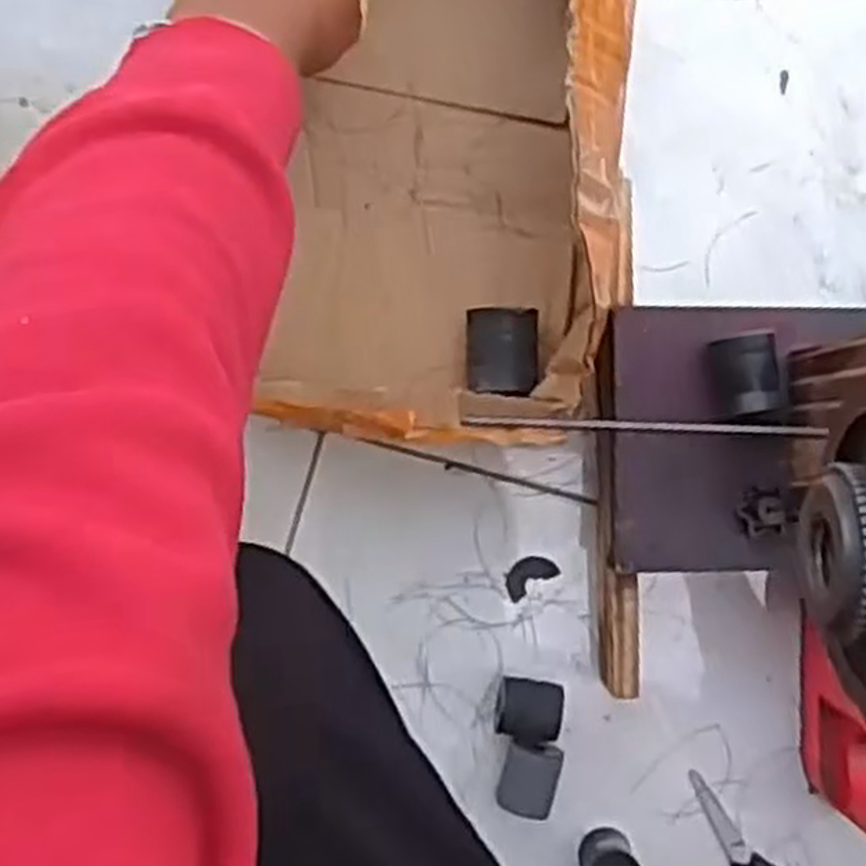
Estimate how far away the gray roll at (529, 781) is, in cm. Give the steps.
Edge pixels: (547, 746), (529, 820)
Actual size ≈ 4.6 cm
Size in pixels = sqrt((547 - 529)^2 + (820 - 746)^2) = 76 px
Focal length ≈ 1080 px
Distance = focal length * actual size / size in pixels = 1080 * 4.6 / 76 = 65.4 cm
